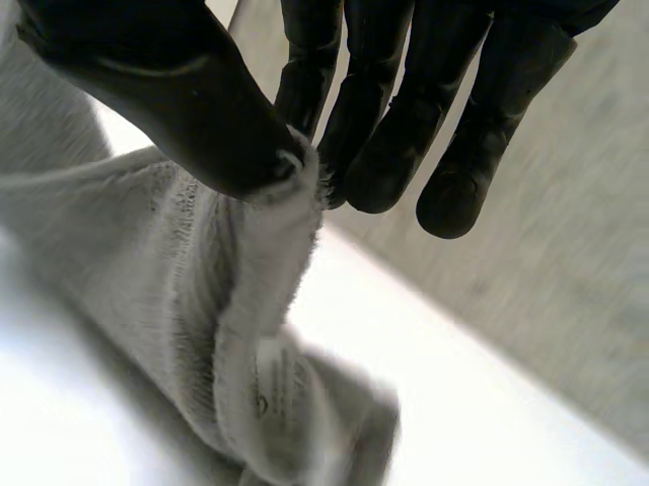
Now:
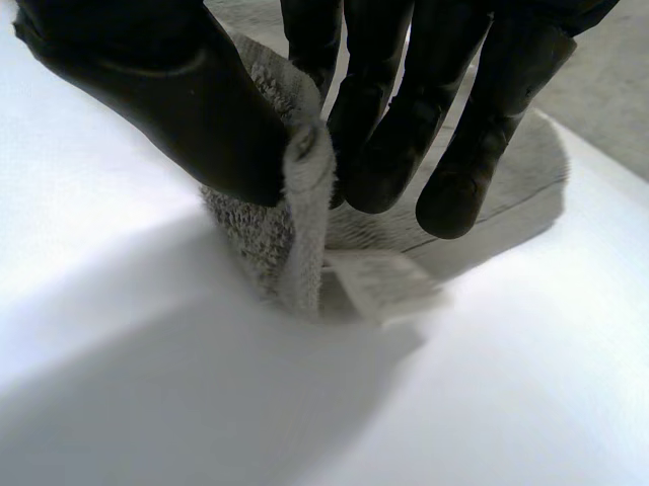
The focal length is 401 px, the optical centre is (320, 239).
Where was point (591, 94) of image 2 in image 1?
[503, 318]
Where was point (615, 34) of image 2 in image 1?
[513, 274]
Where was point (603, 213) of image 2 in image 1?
[521, 450]
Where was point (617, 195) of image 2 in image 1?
[533, 423]
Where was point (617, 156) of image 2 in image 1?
[532, 372]
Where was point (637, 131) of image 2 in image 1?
[544, 352]
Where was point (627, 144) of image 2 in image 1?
[538, 362]
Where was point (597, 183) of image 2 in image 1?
[515, 411]
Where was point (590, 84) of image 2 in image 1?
[501, 309]
